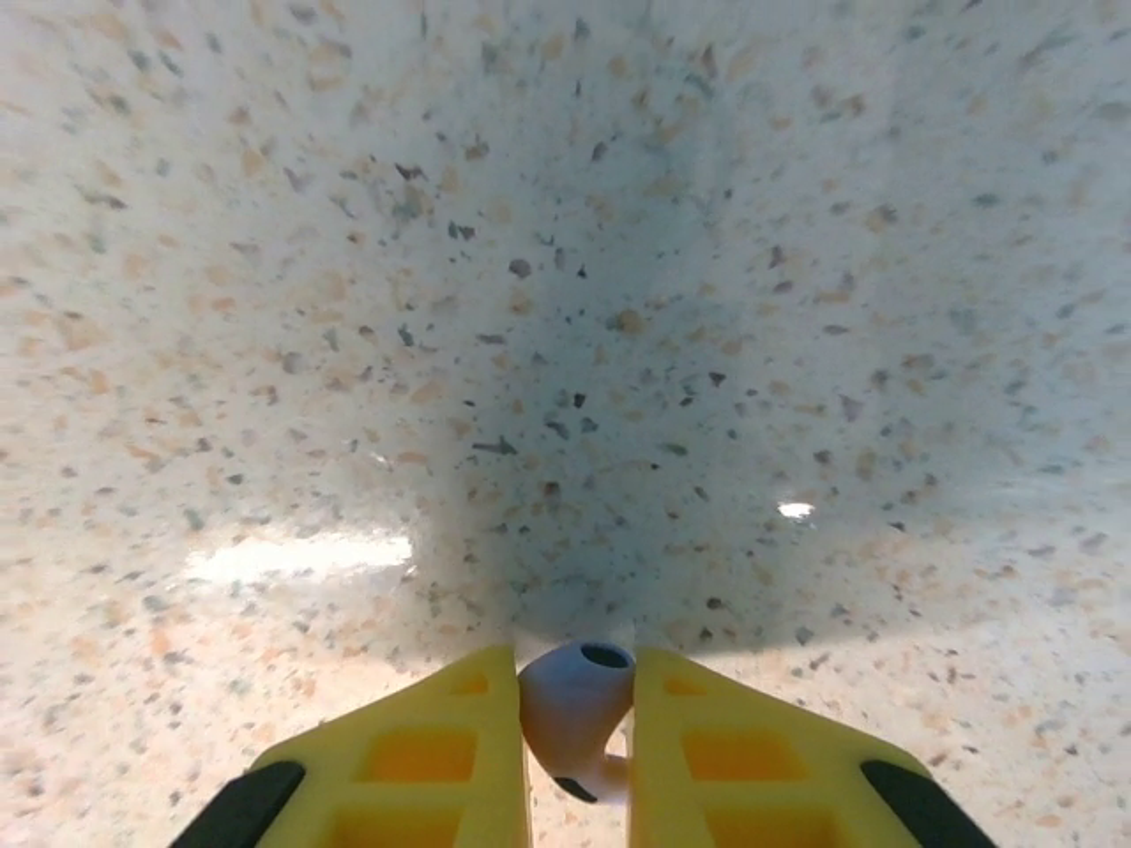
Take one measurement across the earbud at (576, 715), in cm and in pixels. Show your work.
Physical size ≈ 2.1 cm
Edges: (576, 642), (576, 797)
Size in pixels = 797 - 642 = 155 px
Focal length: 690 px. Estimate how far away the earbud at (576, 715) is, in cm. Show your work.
Depth = focal length * physical size / size in pixels = 690 * 2.1 / 155 = 9.3 cm
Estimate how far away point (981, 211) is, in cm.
7.7
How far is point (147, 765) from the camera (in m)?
0.11
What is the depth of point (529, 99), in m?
0.07
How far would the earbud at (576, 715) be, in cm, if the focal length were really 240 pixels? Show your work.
Depth = focal length * physical size / size in pixels = 240 * 2.1 / 155 = 3.3 cm
